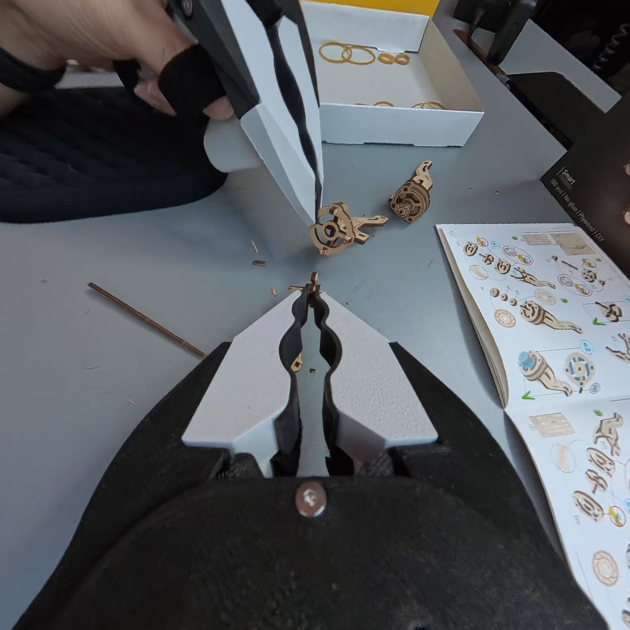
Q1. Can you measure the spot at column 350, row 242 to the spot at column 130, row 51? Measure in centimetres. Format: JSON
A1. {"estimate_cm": 14.4}

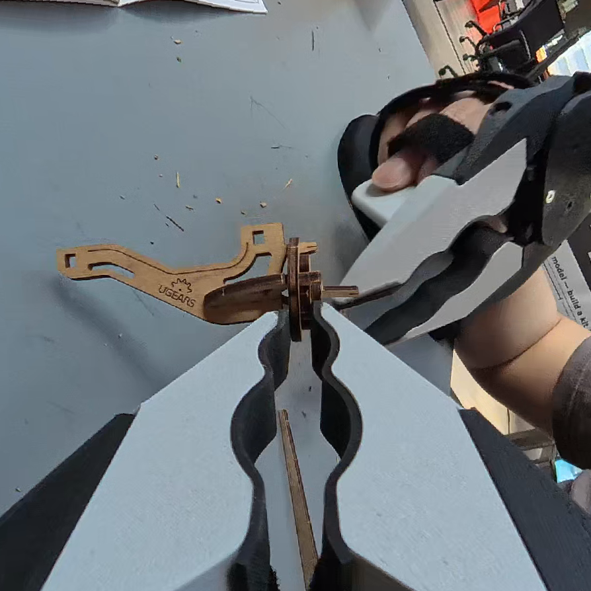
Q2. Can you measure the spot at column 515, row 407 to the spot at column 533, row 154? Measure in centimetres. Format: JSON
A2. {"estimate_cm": 31.2}

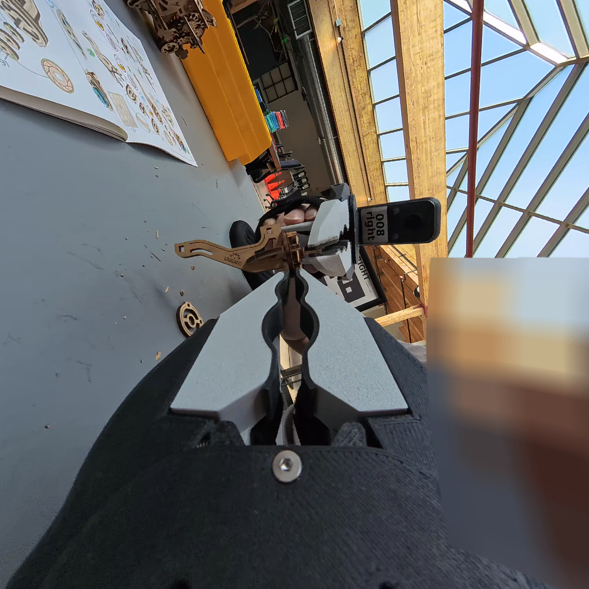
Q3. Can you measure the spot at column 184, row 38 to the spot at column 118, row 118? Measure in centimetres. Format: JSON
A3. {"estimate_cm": 28.6}

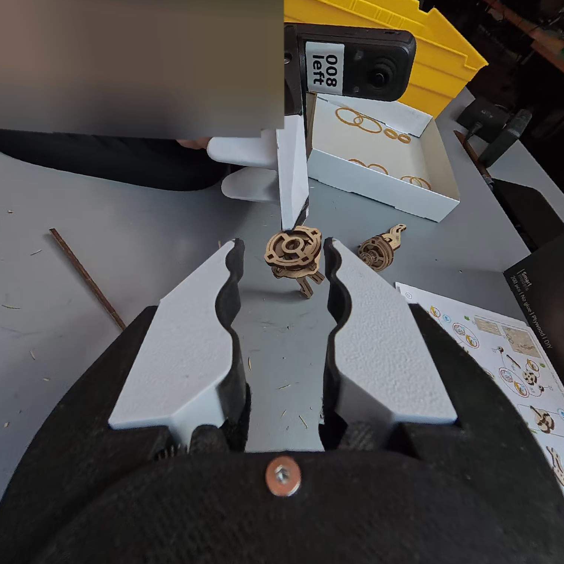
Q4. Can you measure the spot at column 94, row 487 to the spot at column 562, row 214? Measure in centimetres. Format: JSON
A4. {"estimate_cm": 61.2}

